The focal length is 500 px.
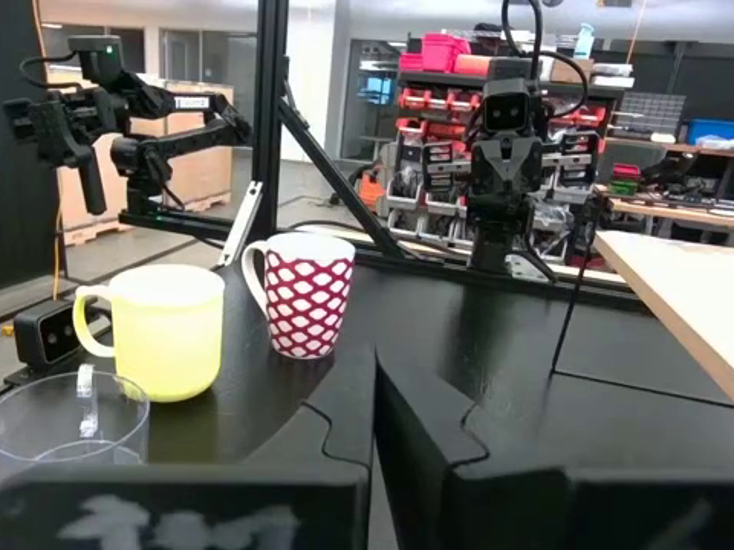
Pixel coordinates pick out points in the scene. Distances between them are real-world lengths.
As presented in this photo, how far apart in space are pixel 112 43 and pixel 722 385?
0.724 m

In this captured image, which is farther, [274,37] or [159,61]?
[159,61]

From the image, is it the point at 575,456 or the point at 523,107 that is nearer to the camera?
the point at 575,456

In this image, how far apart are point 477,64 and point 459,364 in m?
1.877

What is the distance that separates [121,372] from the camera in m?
0.369

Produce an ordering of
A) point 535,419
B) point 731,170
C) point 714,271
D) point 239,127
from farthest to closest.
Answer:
point 731,170
point 239,127
point 535,419
point 714,271

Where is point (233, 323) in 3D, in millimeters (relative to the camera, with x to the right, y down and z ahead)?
(-150, 54, 540)

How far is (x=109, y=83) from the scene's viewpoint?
66.9 centimetres

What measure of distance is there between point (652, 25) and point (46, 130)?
3.849 meters

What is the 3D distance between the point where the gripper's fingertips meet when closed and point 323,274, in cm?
33.3

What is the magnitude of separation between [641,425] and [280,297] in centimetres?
33.5

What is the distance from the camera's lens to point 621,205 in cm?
194.5

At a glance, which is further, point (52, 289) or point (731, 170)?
point (731, 170)

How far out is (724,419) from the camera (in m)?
0.476

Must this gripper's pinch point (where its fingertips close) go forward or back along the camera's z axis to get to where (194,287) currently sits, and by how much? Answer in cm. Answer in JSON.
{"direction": "forward", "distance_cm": 27.1}

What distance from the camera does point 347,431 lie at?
0.065 metres

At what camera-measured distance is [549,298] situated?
0.733 m

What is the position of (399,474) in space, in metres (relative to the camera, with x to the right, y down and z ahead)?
(0.005, 0.032, 0.079)

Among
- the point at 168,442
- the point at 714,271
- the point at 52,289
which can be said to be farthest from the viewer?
the point at 52,289

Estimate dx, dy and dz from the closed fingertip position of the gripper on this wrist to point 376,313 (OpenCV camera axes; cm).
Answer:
(1.0, 2.9, 49.8)

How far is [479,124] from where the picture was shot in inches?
24.16

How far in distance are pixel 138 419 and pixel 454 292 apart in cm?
49.9

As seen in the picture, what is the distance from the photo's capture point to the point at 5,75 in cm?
195.0

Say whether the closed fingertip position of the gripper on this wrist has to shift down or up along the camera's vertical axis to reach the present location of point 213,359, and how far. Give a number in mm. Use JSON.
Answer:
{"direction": "down", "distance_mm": 51}

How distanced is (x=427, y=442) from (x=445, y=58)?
7.342ft

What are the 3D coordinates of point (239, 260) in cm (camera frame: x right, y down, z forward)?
(-19.8, -2.2, 74.5)

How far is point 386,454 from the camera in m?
0.087
